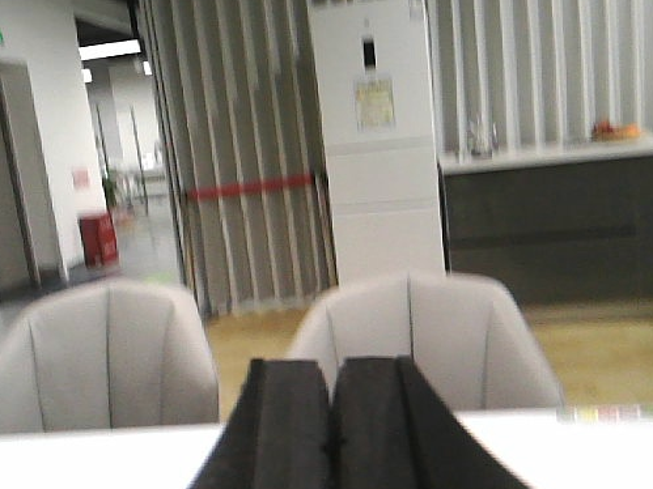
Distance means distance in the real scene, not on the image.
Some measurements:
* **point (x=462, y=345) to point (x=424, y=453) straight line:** 1.042 m
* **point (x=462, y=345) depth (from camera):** 1.096 m
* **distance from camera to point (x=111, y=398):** 1.321 m
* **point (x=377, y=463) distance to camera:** 0.088 m
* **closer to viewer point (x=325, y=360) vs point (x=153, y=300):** point (x=325, y=360)
